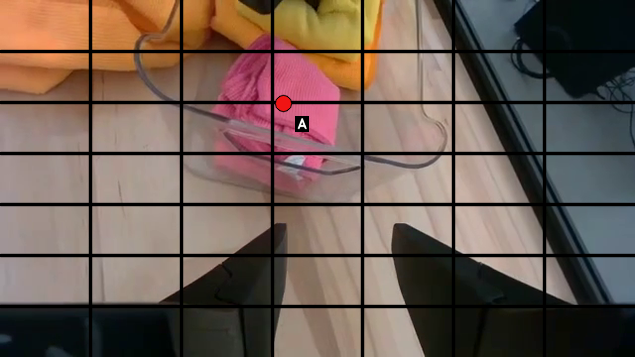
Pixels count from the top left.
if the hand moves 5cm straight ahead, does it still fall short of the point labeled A yes
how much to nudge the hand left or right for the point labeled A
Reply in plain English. It comes to 3cm to the left.
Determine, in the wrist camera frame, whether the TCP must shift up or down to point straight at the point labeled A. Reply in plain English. Shift up, then it points at the point labeled A.
